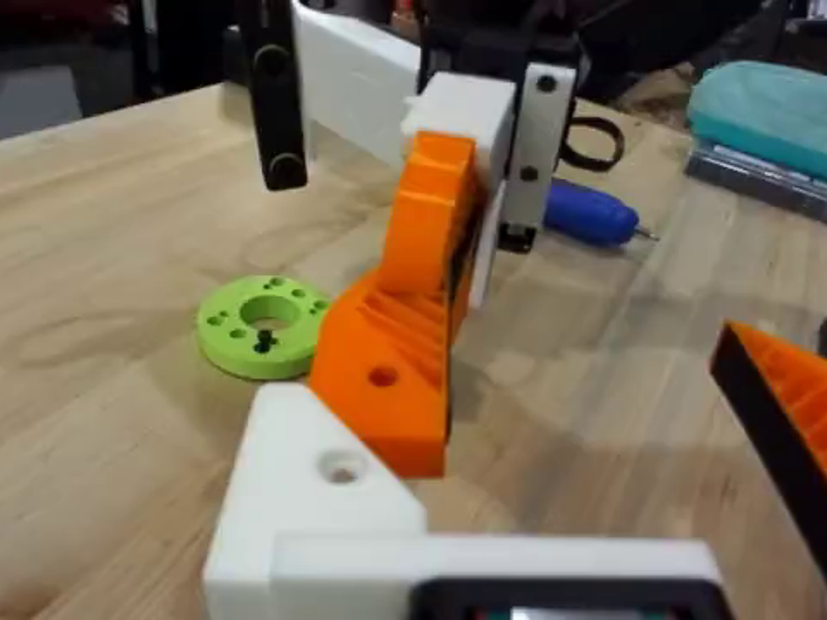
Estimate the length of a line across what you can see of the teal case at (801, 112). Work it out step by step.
True size ≈ 11.1 cm
Edge pixels: (784, 164), (814, 75)
Size in pixels = √((814 - 784)² + (164 - 75)²) = 94 px
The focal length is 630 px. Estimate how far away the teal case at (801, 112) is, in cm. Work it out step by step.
Distance = focal length × true size / size in pixels = 630 × 11.1 / 94 = 74.4 cm
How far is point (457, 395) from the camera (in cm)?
40.1
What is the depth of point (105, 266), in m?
0.446
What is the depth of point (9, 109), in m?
1.331
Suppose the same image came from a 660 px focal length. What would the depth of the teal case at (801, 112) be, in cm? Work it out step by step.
Distance = focal length × true size / size in pixels = 660 × 11.1 / 94 = 77.9 cm
